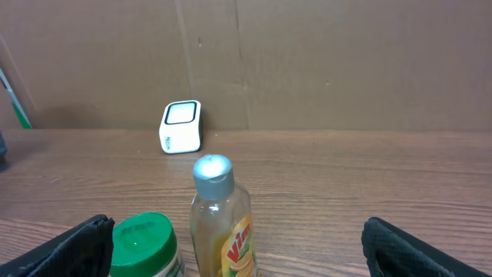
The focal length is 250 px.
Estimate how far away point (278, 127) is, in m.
0.637
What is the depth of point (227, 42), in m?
0.580
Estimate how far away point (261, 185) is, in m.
0.432
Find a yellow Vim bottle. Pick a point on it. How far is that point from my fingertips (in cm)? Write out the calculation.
Where the fingertips would meet: at (243, 229), depth: about 9.5 cm
Yellow Vim bottle: at (221, 224), depth: about 19.2 cm
Forward = object depth - fingertip depth = 19.2 - 9.5 = 9.7 cm
Right of the fingertips: about -1.7 cm
Down from the fingertips: about 3.2 cm
Total distance = sqrt(forward^2 + right^2 + down^2) = sqrt(9.7^2 + (-1.7)^2 + 3.2^2) = 10.4 cm
